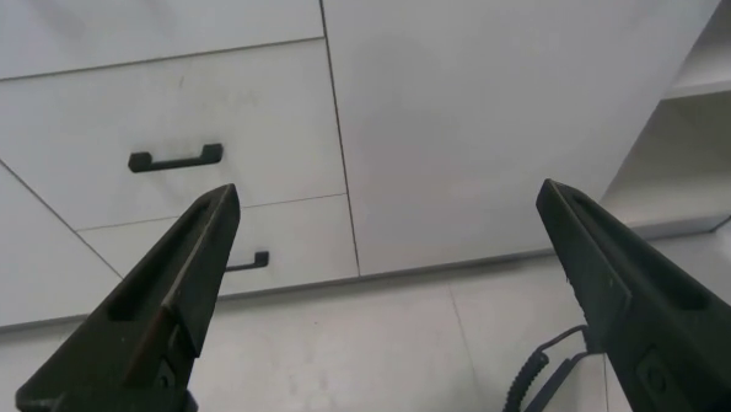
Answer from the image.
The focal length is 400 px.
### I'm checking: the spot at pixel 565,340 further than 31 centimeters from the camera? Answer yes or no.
Yes.

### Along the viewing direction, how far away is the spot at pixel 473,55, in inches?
In camera coordinates, the spot at pixel 473,55 has a depth of 15.9 inches.

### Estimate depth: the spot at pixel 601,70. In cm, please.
The spot at pixel 601,70 appears at a camera distance of 43.5 centimeters.

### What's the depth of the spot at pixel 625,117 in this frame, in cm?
The spot at pixel 625,117 appears at a camera distance of 49.0 centimeters.

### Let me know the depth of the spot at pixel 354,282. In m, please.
The estimated depth of the spot at pixel 354,282 from the camera is 0.801 meters.

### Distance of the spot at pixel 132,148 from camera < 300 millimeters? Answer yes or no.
No.

